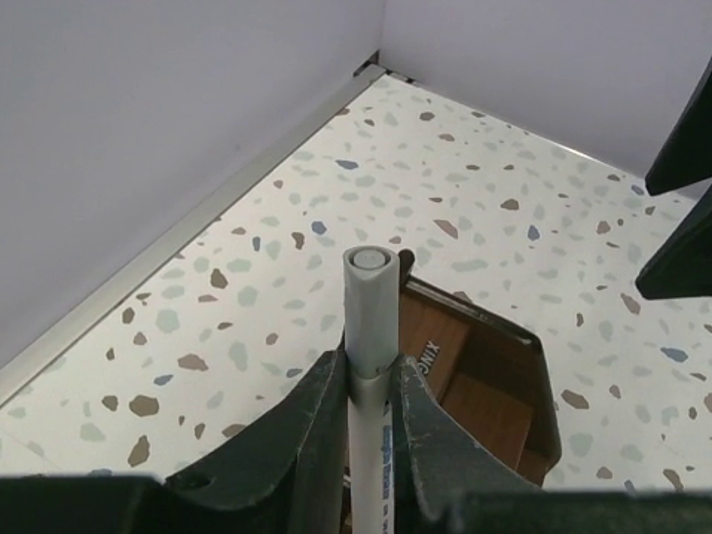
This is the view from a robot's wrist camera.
Is the spot at pixel (650, 213) located more distant from the camera compared to the spot at pixel (26, 213)?
Answer:
Yes
Which object, the spot at pixel (410, 134) or the spot at pixel (555, 454), has more distance to the camera?
Answer:
spot at pixel (410, 134)
Looking at this photo, what's the depth of the spot at pixel (360, 421)? Answer in centimetres.
Answer:
14
What's the depth to the spot at pixel (292, 496)? Answer in centimetres.
Answer:
7
Compute the depth of the spot at pixel (584, 182) in camera coordinates. Answer in centimetres.
Answer:
57
What's the length of the vector from the spot at pixel (410, 134) to the spot at pixel (584, 182)? Answer in centimetres.
Answer:
18
